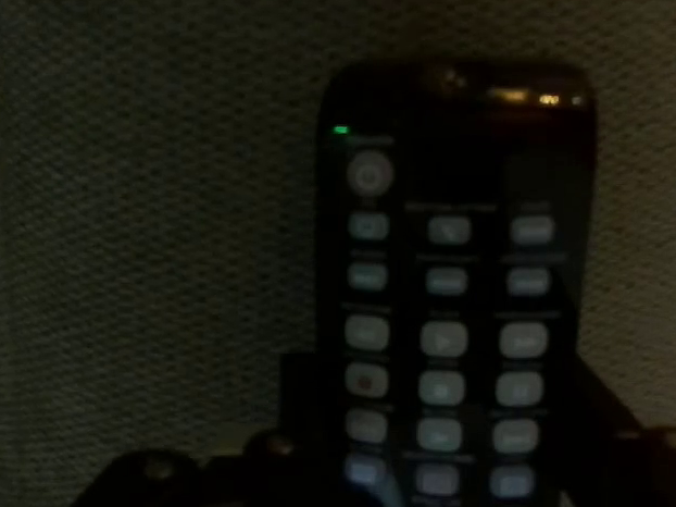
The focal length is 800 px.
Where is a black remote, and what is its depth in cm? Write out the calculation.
Position in the image: (449, 308)
Opposite edges: (316, 310), (577, 326)
Span in the image = √((577 − 316)² + (326 − 310)²) = 261 px
Actual span ≈ 4.9 cm
Depth = focal length × actual span / span in the image = 800 × 4.9 / 261 = 15.0 cm
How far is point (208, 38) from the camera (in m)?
0.167
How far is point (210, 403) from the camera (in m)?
0.197
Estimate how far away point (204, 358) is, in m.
0.193
